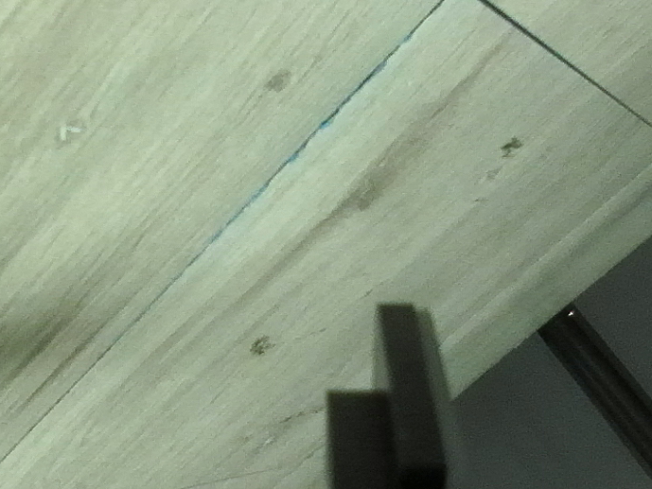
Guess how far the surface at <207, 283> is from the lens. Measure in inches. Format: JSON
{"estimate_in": 14.5}
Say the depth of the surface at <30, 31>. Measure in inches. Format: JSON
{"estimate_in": 8.7}
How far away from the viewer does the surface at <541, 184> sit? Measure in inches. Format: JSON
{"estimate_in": 19.6}
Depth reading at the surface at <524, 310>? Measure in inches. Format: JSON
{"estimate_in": 27.6}
